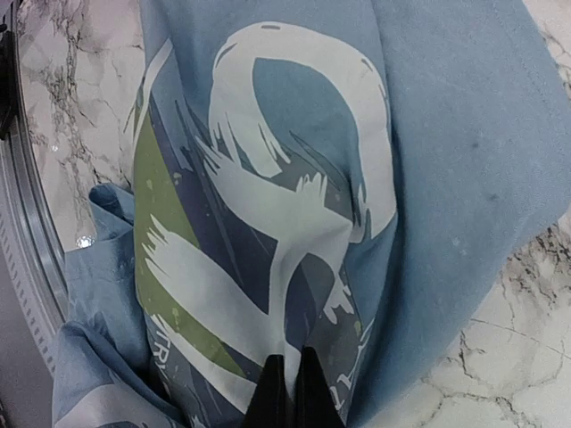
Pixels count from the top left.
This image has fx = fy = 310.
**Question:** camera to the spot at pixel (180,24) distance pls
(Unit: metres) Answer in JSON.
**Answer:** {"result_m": 0.154}

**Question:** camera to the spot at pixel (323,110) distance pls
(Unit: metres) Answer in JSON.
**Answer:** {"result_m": 0.122}

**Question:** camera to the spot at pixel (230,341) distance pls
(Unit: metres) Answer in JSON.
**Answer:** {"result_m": 0.098}

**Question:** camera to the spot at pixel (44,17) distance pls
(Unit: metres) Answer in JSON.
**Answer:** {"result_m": 0.245}

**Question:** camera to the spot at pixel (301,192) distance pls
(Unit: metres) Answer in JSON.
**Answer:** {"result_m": 0.120}

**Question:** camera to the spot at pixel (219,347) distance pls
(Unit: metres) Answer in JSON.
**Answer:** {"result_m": 0.098}

